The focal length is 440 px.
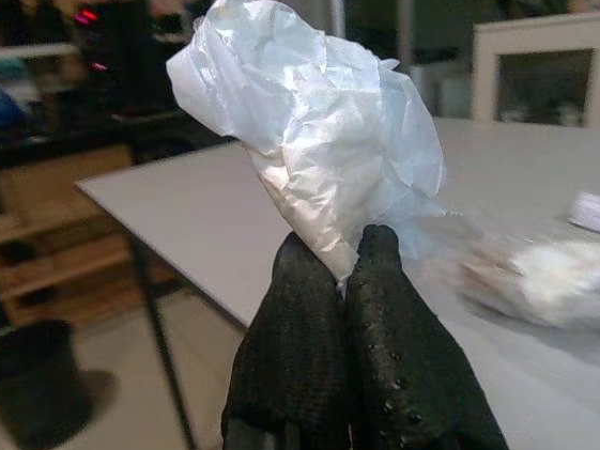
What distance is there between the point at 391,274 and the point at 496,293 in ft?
0.718

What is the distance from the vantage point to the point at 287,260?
0.085 meters

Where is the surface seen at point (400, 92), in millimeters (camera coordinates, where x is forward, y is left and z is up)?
(100, -23, 31)

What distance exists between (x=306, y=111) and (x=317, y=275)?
33 millimetres

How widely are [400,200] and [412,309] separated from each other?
3.6 cm

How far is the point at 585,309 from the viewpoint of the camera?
8.99 inches

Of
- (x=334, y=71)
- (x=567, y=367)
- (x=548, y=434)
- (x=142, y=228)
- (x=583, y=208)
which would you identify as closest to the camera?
(x=334, y=71)

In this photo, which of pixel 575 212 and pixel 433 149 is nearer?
pixel 433 149

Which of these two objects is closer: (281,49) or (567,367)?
(281,49)

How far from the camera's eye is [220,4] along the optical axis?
89mm

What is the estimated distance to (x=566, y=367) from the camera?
24.2cm

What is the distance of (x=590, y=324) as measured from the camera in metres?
0.227

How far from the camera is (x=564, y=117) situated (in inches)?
45.83

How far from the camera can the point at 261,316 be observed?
70 millimetres

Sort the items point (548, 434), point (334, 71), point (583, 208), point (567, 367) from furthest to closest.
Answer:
point (583, 208), point (567, 367), point (548, 434), point (334, 71)

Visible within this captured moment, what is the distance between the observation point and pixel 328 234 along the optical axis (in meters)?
0.085

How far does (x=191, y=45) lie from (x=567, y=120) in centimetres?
132.2

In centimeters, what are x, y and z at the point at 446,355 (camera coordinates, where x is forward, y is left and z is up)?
(6.2, -2.1, -1.9)

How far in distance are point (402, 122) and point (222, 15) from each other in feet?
0.149

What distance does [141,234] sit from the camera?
485 millimetres

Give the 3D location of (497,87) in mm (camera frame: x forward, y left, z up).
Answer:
(1198, -547, 383)

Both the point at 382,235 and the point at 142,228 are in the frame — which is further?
the point at 142,228

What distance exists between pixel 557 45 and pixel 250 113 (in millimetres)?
1218
